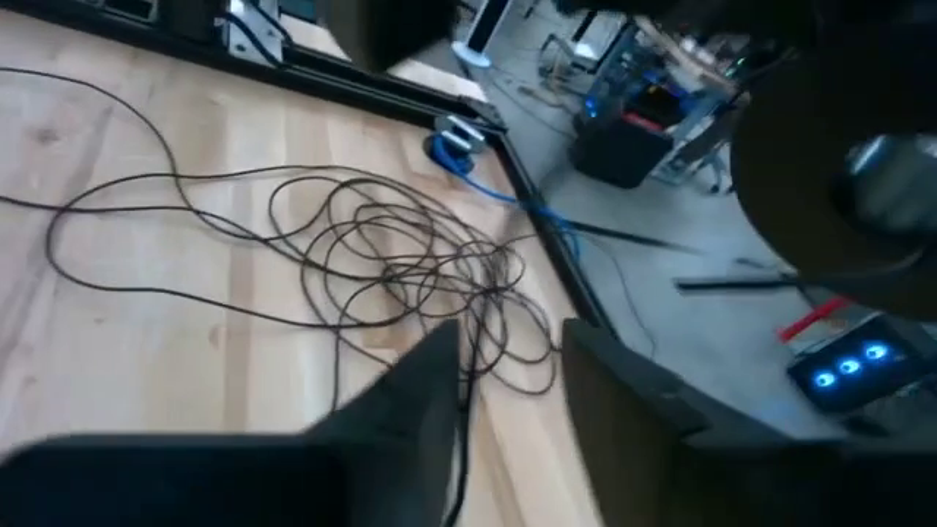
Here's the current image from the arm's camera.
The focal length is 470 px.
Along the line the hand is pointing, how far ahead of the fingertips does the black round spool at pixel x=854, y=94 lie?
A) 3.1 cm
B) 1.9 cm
B) 1.9 cm

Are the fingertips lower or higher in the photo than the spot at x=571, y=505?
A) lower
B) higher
B) higher

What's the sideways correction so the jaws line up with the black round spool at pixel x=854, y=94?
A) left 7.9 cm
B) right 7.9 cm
B) right 7.9 cm

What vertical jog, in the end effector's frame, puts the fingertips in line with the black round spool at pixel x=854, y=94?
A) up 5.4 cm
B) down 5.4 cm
A) up 5.4 cm

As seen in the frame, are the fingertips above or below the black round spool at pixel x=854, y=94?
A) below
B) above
A) below

